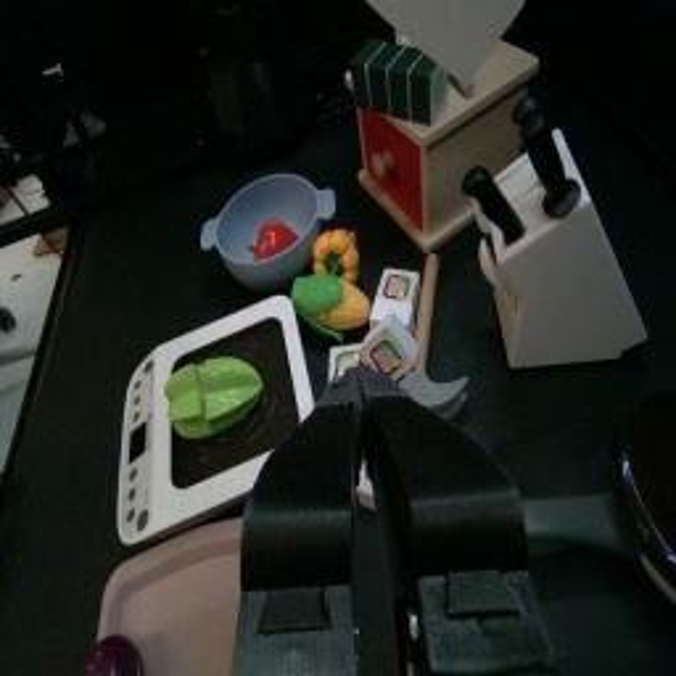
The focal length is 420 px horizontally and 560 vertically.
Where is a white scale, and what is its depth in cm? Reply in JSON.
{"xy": [167, 481], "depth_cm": 34.6}
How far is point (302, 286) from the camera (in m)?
0.428
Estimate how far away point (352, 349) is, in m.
0.397
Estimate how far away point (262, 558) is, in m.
0.071
